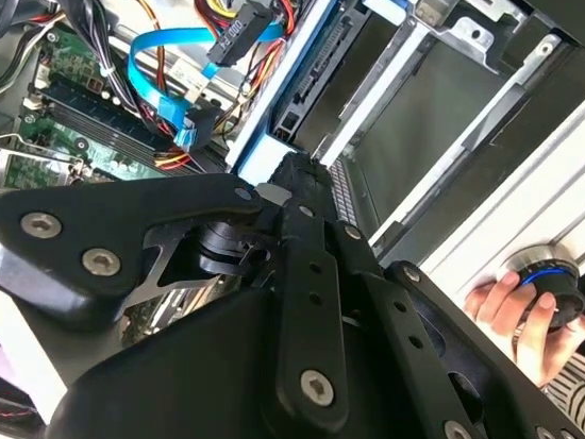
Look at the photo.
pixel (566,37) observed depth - 15.4cm
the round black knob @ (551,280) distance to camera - 40.3cm
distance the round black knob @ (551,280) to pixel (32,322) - 44.2cm
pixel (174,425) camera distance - 5.6cm
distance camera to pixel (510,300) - 40.7cm
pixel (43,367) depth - 6.2cm
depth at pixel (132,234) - 7.9cm
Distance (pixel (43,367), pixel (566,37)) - 18.7cm
